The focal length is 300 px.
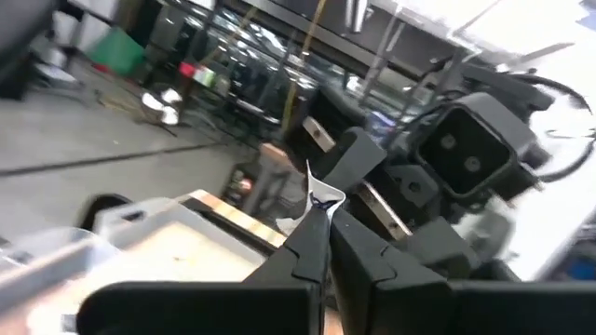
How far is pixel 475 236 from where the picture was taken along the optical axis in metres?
3.740

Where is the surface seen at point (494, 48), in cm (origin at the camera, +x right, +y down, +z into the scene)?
(246.6, -154.3, 379.2)

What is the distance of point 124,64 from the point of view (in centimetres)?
454.7

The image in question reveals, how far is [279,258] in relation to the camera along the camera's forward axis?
6.8 cm

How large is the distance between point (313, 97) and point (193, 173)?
10.525 ft

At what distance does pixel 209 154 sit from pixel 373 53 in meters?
2.670

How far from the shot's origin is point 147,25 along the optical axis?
4494 millimetres

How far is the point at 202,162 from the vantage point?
12.130 ft

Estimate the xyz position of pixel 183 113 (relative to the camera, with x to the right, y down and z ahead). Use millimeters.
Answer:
(-1708, -841, 4426)

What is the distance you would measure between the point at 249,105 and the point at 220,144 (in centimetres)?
80.0

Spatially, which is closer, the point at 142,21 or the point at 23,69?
the point at 23,69

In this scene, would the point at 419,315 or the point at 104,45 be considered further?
the point at 104,45

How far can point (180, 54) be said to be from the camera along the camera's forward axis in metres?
4.492

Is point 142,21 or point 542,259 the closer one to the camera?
point 542,259

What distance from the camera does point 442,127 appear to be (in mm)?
180

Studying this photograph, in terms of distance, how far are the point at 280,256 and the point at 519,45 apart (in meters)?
4.612

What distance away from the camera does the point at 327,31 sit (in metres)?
4.219
